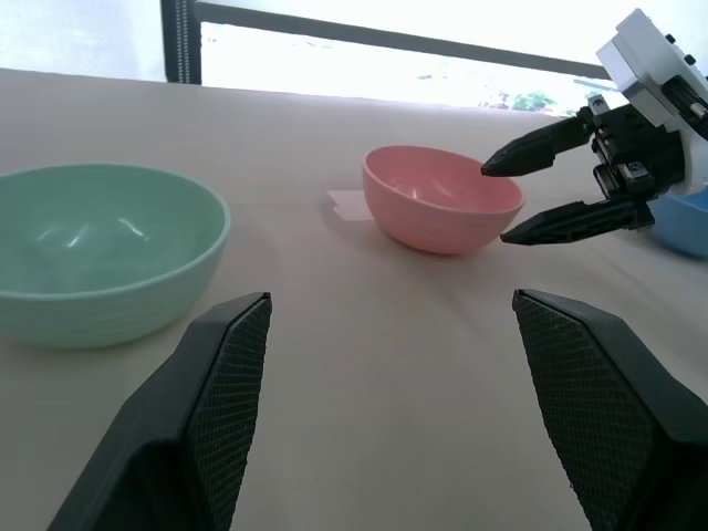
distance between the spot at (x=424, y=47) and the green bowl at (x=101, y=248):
932mm
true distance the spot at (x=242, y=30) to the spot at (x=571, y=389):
1033mm
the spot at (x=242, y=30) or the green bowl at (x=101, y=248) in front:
The green bowl at (x=101, y=248)
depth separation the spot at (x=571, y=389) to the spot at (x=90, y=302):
100mm
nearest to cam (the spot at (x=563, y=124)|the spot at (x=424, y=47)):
The spot at (x=563, y=124)
